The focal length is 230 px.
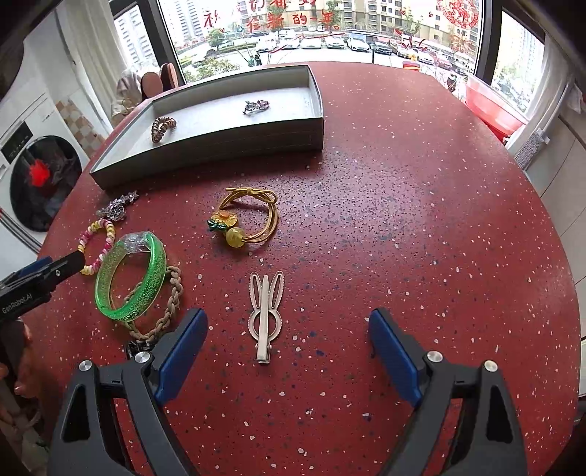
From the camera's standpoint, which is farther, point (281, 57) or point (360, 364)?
point (281, 57)

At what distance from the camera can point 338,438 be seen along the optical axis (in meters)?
0.09

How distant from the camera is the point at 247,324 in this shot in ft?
0.41

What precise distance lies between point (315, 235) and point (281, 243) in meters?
0.02

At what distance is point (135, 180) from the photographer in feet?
0.71

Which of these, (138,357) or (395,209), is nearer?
(138,357)

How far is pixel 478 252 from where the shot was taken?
0.417 feet

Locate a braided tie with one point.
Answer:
(167, 311)

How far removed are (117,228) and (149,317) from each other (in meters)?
0.11

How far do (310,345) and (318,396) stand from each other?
0.03 m

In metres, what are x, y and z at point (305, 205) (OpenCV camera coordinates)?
(0.014, -0.033, 0.164)

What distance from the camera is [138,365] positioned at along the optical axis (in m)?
0.06

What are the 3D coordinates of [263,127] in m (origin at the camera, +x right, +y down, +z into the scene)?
(-0.020, -0.104, 0.171)

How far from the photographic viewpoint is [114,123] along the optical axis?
725mm

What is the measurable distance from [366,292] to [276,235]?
0.229 feet

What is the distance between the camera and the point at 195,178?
0.20 m

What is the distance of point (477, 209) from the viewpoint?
5.73 inches

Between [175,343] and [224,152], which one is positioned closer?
[175,343]
